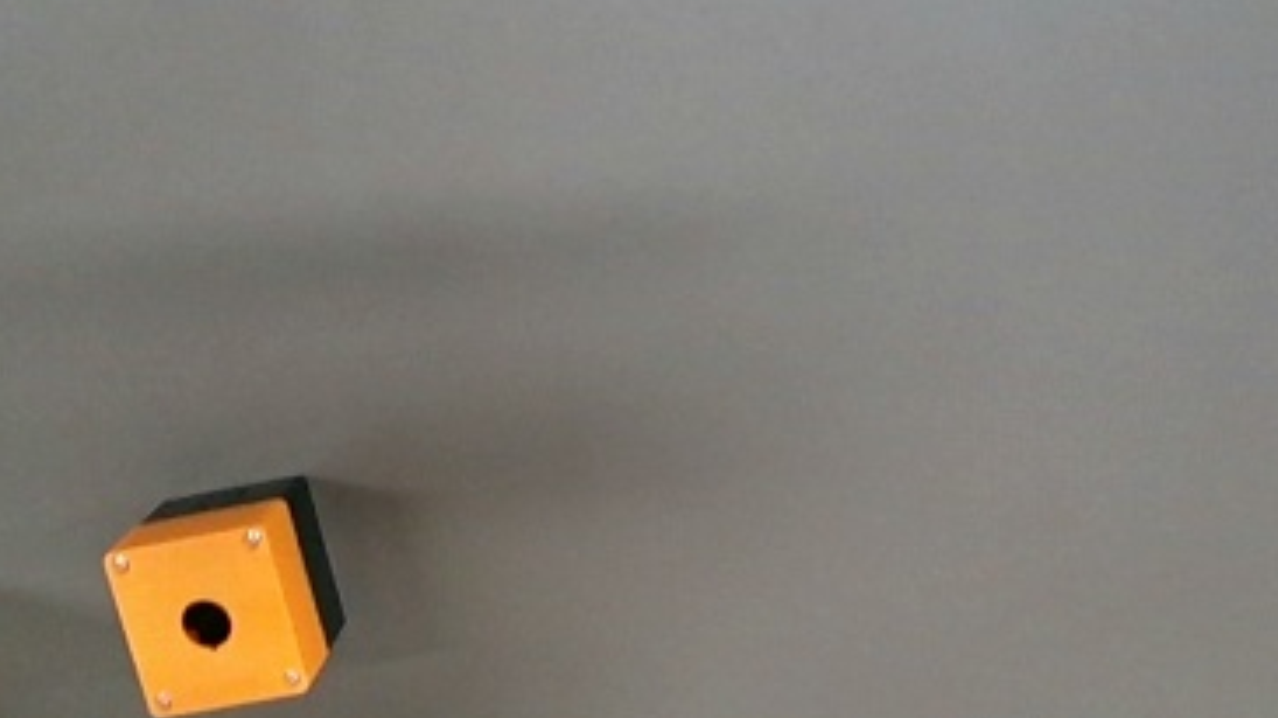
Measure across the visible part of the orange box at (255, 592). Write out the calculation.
Real span ≈ 8.9 cm
Edges: (123, 626), (330, 574)
Span in pixels = √((330 - 123)² + (626 - 574)²) = 213 px
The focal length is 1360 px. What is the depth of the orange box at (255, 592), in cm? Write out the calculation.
Distance = focal length · real span / span in pixels = 1360 · 8.9 / 213 = 56.8 cm
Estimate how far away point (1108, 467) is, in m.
0.613
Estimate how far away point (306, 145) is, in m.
0.595
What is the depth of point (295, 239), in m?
0.604
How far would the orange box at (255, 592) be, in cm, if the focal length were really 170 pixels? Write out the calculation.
Distance = focal length · real span / span in pixels = 170 · 8.9 / 213 = 7.1 cm
